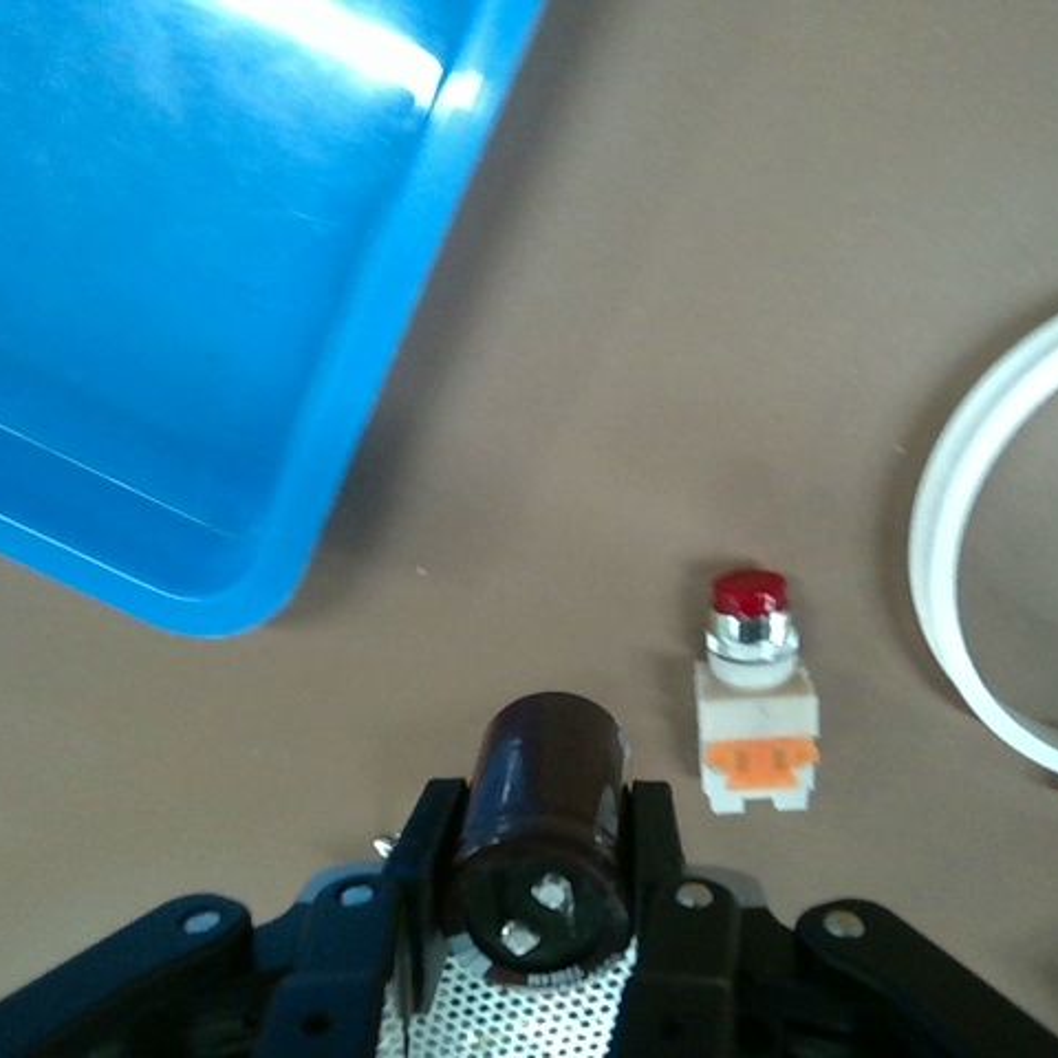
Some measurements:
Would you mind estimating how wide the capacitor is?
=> Around 1.0 inches, I'd say.
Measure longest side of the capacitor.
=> 1.9 inches.
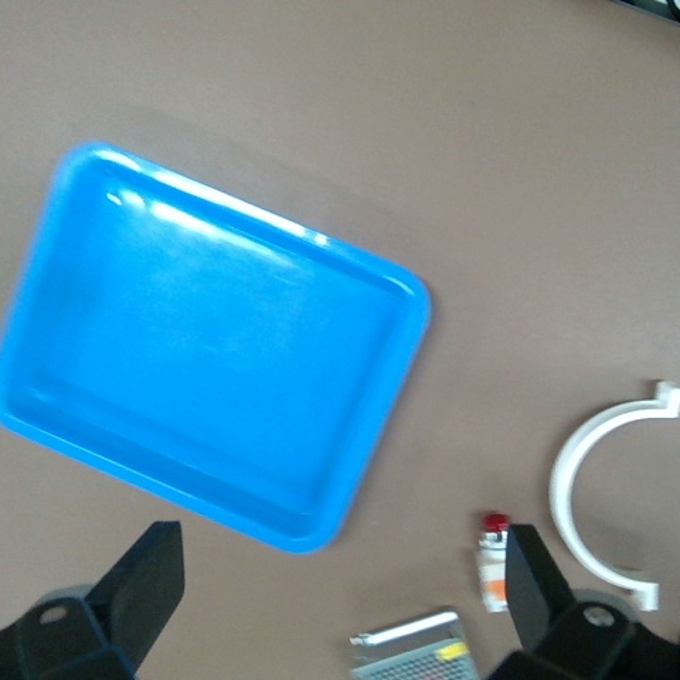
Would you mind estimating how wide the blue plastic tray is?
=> Around 13.2 inches, I'd say.
